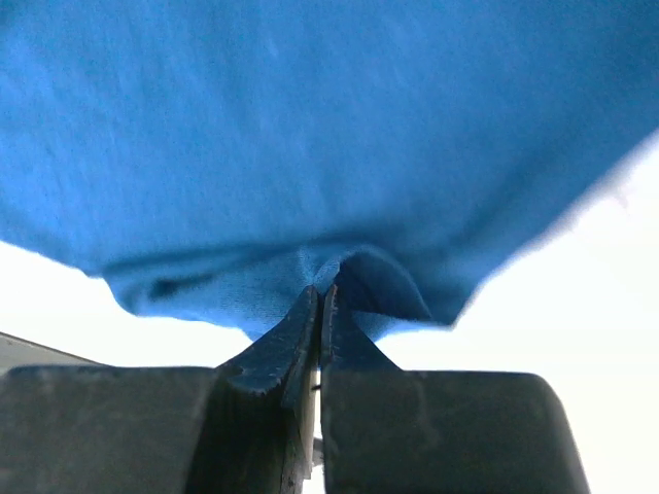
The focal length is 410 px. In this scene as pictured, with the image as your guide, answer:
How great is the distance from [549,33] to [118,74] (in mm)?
129

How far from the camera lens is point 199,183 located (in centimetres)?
16.1

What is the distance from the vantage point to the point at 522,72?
11.2 centimetres

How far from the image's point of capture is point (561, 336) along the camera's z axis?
200 millimetres

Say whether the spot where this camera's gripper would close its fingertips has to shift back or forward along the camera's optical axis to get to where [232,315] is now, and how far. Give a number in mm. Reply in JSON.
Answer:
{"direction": "forward", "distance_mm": 45}

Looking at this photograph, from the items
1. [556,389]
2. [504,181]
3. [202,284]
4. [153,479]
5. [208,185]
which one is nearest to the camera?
[153,479]

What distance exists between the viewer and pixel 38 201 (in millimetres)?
184

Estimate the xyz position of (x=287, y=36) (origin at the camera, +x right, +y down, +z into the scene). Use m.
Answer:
(-0.014, -0.059, 0.114)

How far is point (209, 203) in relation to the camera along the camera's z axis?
0.549 ft

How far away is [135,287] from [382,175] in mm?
146

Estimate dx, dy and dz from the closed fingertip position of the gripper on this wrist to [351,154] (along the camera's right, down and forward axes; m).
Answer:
(0.010, -0.050, -0.008)

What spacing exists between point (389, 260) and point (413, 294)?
0.067ft

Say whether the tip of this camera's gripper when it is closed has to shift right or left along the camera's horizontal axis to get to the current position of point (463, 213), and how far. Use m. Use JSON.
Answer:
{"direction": "right", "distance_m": 0.052}

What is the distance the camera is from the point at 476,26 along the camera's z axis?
105 mm

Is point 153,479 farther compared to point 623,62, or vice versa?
point 623,62

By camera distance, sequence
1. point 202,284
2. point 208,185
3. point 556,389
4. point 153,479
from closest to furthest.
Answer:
1. point 153,479
2. point 208,185
3. point 202,284
4. point 556,389

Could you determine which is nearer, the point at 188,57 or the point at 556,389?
the point at 188,57

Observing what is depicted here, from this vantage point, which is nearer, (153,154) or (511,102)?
(511,102)

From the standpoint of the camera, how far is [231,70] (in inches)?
4.87

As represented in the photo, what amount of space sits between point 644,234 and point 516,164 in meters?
0.059

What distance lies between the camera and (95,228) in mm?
192

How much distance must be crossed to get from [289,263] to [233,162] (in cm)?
5.1

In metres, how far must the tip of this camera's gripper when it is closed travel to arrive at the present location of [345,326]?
0.047

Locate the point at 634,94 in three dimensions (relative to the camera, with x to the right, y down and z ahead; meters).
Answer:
(0.082, -0.042, 0.111)

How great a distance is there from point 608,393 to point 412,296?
15.3 centimetres

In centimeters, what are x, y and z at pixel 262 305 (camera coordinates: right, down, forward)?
(-3.4, 2.7, 18.4)

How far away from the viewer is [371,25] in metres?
0.109
